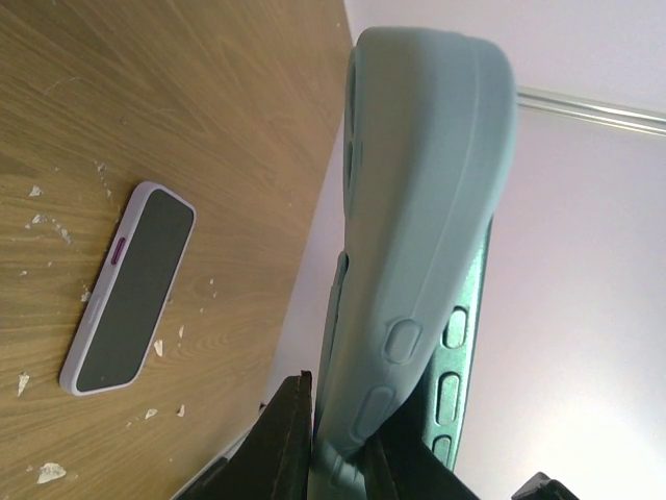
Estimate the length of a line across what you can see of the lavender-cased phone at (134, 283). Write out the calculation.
Real size ≈ 15.1 cm
Endpoints: (91, 394), (171, 191)
Size in the image = √((171 − 91)² + (394 − 191)²) = 218 px
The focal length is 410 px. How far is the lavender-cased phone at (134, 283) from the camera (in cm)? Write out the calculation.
Depth = focal length × real size / size in the image = 410 × 15.1 / 218 = 28.4 cm
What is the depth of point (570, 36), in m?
0.580
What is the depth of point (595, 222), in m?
0.740
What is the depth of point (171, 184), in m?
0.320
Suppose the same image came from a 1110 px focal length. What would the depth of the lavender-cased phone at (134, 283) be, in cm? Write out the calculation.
Depth = focal length × real size / size in the image = 1110 × 15.1 / 218 = 76.9 cm
